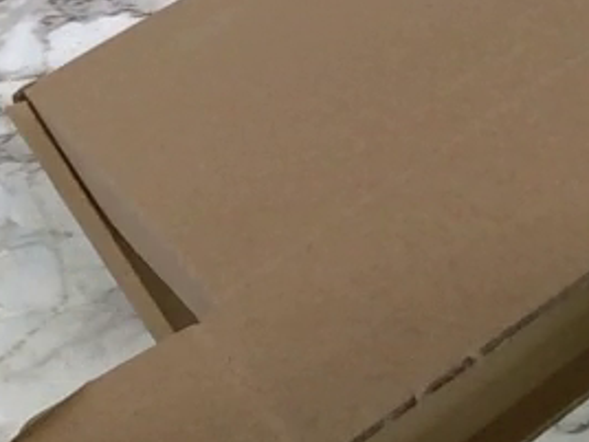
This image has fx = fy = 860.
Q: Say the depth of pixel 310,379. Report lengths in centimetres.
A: About 9.6 centimetres.
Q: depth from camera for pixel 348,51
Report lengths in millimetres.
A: About 156 millimetres.
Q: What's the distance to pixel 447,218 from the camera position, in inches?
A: About 4.3 inches.
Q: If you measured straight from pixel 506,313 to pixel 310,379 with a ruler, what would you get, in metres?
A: About 0.023 metres.
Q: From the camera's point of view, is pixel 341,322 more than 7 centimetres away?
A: Yes.
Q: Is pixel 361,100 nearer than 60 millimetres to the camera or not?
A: No.
